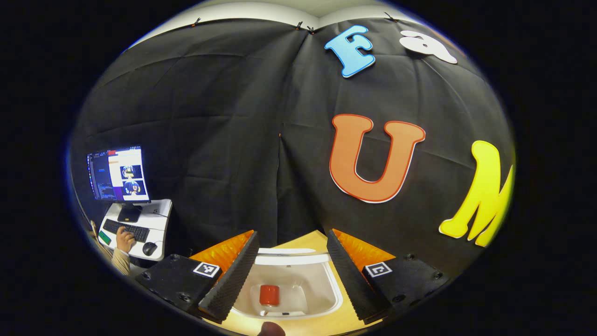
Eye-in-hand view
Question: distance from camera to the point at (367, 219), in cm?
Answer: The point at (367, 219) sits about 42.0 centimetres away.

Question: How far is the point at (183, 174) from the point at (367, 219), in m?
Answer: Estimated: 0.850 metres.

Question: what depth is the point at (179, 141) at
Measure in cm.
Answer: Roughly 52.9 centimetres from the viewpoint.

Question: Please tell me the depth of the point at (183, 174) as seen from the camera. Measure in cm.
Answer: 60.1 centimetres from the camera.

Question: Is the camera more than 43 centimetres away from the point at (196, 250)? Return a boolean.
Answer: True

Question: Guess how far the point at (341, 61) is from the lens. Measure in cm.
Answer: Its depth is about 40.8 centimetres.

